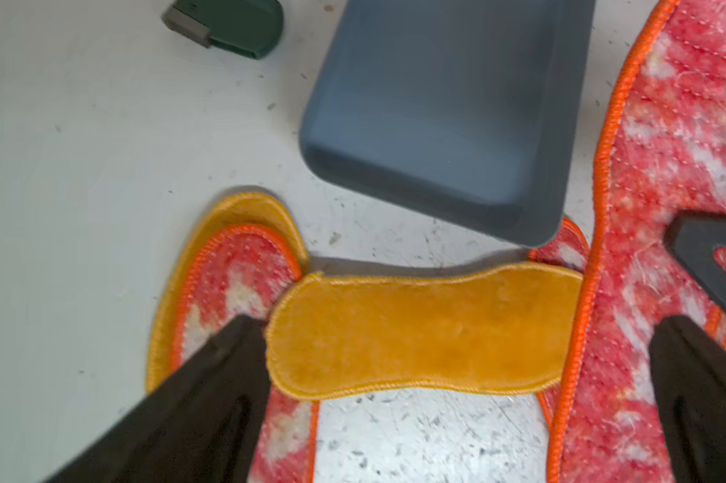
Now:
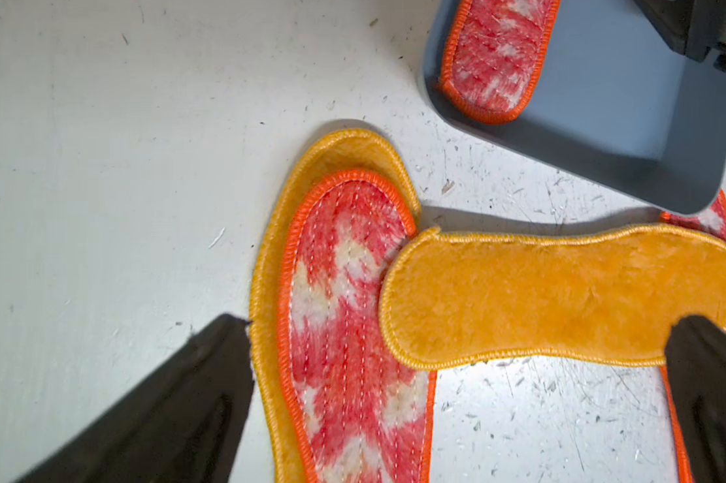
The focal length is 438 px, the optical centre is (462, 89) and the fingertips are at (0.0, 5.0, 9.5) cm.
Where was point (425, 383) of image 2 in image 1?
[307, 415]
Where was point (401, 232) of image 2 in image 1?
[287, 276]
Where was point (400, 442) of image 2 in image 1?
[282, 474]
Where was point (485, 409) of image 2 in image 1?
[371, 446]
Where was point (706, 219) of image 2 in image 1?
[568, 256]
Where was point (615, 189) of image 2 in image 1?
[480, 232]
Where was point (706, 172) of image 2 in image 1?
[551, 202]
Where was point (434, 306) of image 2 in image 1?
[314, 340]
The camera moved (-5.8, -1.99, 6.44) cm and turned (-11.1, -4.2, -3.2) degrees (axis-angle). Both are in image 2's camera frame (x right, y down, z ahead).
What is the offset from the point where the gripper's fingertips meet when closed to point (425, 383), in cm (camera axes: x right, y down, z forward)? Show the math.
In image 1: (307, 415)
Lens distortion: small
Without the rotation = (307, 415) rotated by (11.1, 4.2, 3.2) degrees = (344, 286)
Disparity in y = 286 - 383 = -97 px
Pixels from centre = 286 - 89 = 197 px
Depth = (focal length × move down - pixels from centre × move ahead) / disparity = (438 × (-1.99) - 197 × 6.44) / (-97) = (-871.62 - 1268.68) / (-97) = -2140.3 / (-97) = 22.1 cm
Right of the camera ≈ -1.9 cm
Down from the camera ≈ 13.9 cm
Offset = (right, down, depth) - fingertips = (-1.9, 13.9, 22.1) - (0.0, 5.0, 9.5) = (-1.9, 8.9, 12.6) cm
If I closed now, would that point be between the fingertips? no
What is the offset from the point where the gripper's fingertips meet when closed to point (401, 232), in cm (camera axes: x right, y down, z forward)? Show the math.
In image 1: (287, 276)
Lens distortion: small
Without the rotation = (287, 276) rotated by (11.1, 4.2, 3.2) degrees = (325, 171)
Disparity in x = 325 - 401 = -76 px
Pixels from centre = 325 - 462 = -137 px
Depth = (focal length × move right - pixels from centre × move ahead) / disparity = (438 × (-5.8) - (-137) × 6.44) / (-76) = (-2540.4 - (-882.28)) / (-76) = -1658.12 / (-76) = 21.8 cm
Right of the camera ≈ -3.0 cm
Down from the camera ≈ 6.6 cm
Offset = (right, down, depth) - fingertips = (-3.0, 6.6, 21.8) - (0.0, 5.0, 9.5) = (-3.0, 1.6, 12.3) cm
If I closed now, would that point be between the fingertips? no
